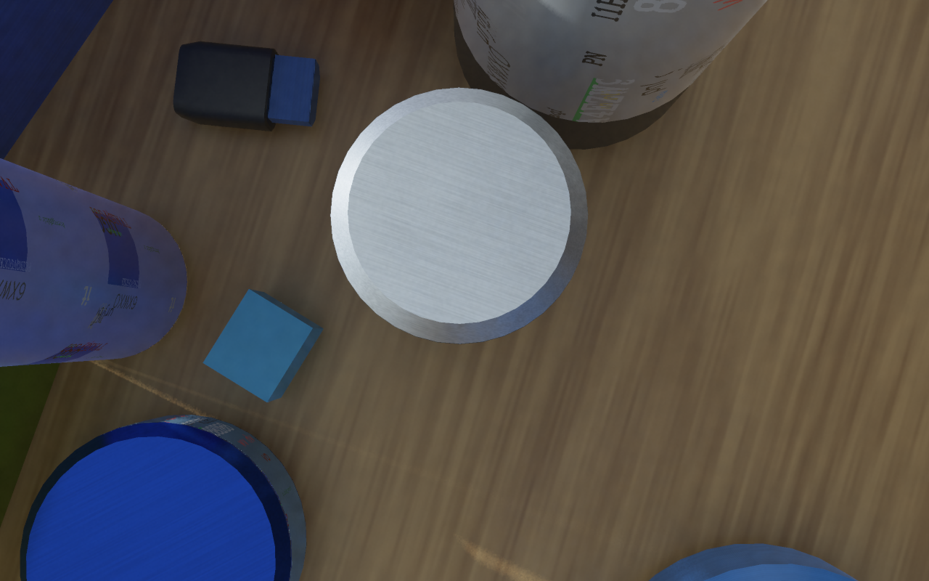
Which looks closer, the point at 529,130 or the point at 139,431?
the point at 529,130

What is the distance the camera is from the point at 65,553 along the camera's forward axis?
0.271 metres

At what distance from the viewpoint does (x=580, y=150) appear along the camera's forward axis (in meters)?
0.313

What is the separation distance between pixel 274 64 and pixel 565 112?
0.104m

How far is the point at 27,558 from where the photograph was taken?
27.1cm

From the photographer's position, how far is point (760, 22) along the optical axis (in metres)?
0.315

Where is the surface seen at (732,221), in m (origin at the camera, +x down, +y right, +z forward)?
(-0.024, 0.095, 0.312)

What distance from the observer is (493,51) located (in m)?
0.247

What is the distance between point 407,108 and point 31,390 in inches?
7.44

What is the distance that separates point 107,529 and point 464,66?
18.9 centimetres

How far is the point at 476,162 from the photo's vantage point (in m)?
0.178

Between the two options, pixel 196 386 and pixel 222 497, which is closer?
pixel 222 497

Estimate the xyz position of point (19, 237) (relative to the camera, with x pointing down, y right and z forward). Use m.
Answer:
(-0.011, -0.097, 0.191)

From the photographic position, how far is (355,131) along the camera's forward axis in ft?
1.028

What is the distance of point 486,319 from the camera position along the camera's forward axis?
0.577 feet

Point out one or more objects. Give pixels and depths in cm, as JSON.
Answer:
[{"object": "block", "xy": [263, 346], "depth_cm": 28.7}]

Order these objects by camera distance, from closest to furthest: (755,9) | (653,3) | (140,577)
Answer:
(653,3), (755,9), (140,577)

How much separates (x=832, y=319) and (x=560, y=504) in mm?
116
